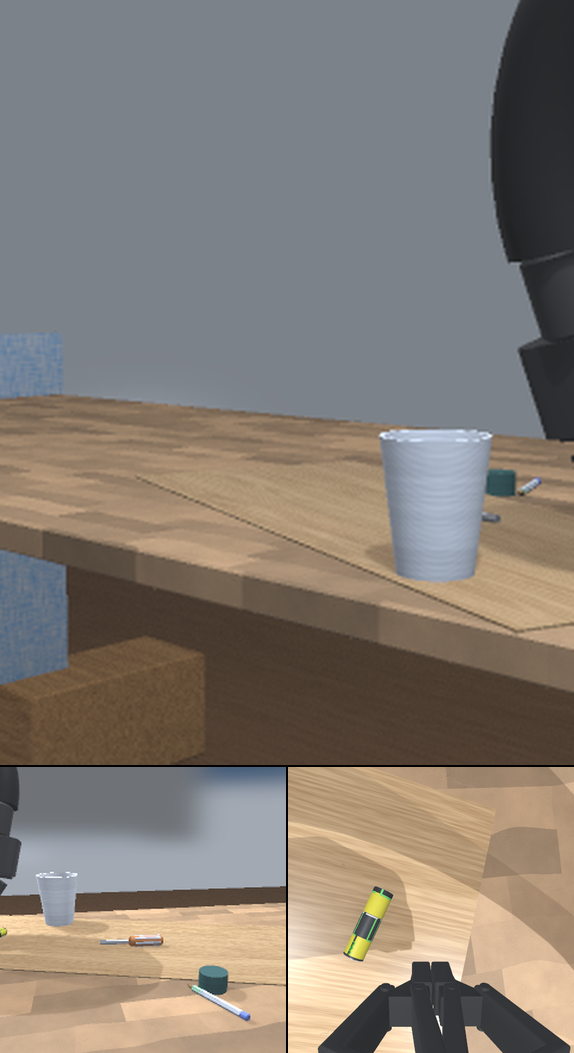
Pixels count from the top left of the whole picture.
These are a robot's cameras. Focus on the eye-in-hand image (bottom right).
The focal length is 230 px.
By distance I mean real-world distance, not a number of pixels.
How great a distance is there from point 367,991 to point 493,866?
0.447 feet

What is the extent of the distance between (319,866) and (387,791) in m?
0.073

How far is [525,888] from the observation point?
19.7 centimetres

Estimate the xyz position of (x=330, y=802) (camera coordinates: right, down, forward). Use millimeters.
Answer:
(-70, -75, 155)

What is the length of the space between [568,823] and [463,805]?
0.097m

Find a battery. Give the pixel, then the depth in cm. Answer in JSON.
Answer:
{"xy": [368, 924], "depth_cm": 14.7}

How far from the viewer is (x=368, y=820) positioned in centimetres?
16.1

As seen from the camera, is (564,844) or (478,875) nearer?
(478,875)

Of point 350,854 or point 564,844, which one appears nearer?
point 350,854

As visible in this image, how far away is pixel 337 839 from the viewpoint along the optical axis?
15.6 cm

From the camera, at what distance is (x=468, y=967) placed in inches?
7.20

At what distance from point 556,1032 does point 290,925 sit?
0.228 m

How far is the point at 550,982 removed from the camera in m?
0.202

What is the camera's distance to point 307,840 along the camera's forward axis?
0.150 m

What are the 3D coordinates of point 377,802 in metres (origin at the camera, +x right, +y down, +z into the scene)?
(-0.039, -0.078, 0.163)

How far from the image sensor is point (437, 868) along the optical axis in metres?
0.175

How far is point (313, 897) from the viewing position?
15.1 cm
